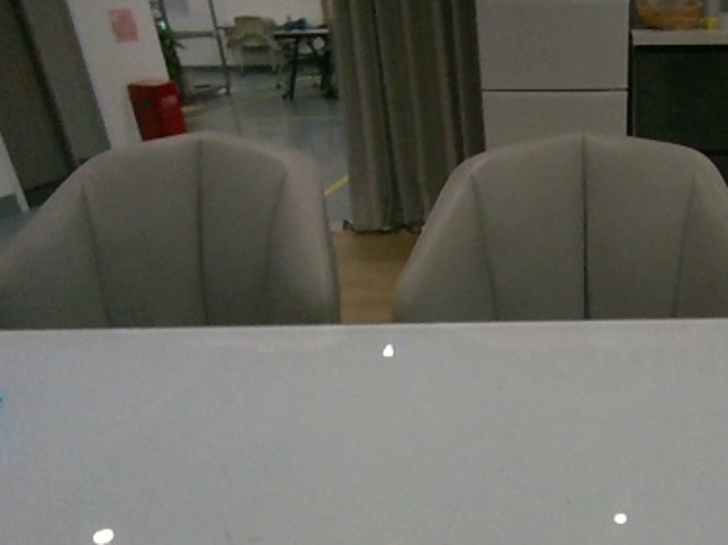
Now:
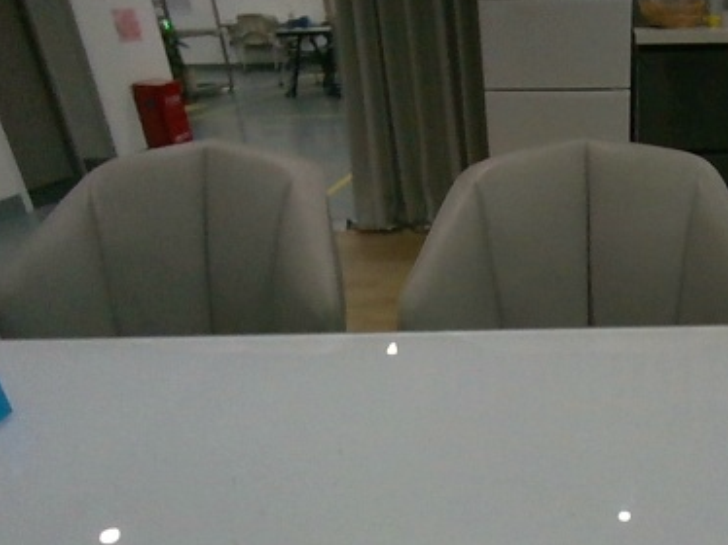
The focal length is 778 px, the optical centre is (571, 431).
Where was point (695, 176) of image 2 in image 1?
[693, 169]
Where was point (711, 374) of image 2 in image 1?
[708, 366]
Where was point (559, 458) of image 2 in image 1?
[555, 447]
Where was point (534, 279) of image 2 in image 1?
[530, 272]
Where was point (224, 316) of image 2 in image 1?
[218, 309]
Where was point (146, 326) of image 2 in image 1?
[139, 318]
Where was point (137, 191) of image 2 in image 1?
[130, 183]
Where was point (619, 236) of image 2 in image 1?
[616, 229]
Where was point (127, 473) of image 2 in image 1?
[116, 461]
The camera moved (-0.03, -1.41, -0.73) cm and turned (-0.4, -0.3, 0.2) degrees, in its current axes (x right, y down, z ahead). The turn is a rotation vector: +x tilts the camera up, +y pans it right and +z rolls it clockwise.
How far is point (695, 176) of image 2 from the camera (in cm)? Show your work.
Match in image 1: (693, 169)
Lens distortion: small
With the camera's turn undone = (693, 169) rotated by (0.4, 0.3, -0.2) degrees = (697, 162)
Shift in y = 162 - 176 = -14 px
Pixels from centre = 162 - 431 = -269 px
Depth = (focal length * move down - pixels from centre * move ahead) / shift = (778 * (-1.41) - (-269) * (-0.73)) / (-14) = (-1096.98 - 196.37) / (-14) = -1293.35 / (-14) = 92.4 cm
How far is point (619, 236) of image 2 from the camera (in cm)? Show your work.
Match in image 1: (616, 229)
Lens distortion: small
With the camera's turn undone = (616, 229) rotated by (0.4, 0.3, -0.2) degrees = (619, 223)
Shift in y = 223 - 236 = -13 px
Pixels from centre = 223 - 431 = -208 px
Depth = (focal length * move down - pixels from centre * move ahead) / shift = (778 * (-1.41) - (-208) * (-0.73)) / (-13) = (-1096.98 - 151.84) / (-13) = -1248.82 / (-13) = 96.1 cm
